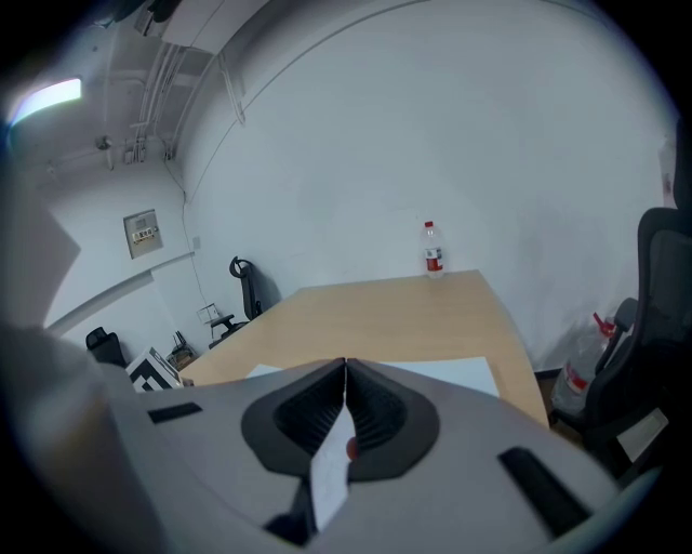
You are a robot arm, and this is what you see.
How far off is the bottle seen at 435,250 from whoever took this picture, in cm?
Approx. 58.0cm
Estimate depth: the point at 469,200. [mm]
Approx. 501mm
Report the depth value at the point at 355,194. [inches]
Approx. 26.9in
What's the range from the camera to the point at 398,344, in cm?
Approx. 36.9cm
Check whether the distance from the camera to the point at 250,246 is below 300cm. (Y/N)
Y
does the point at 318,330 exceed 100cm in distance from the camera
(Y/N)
N
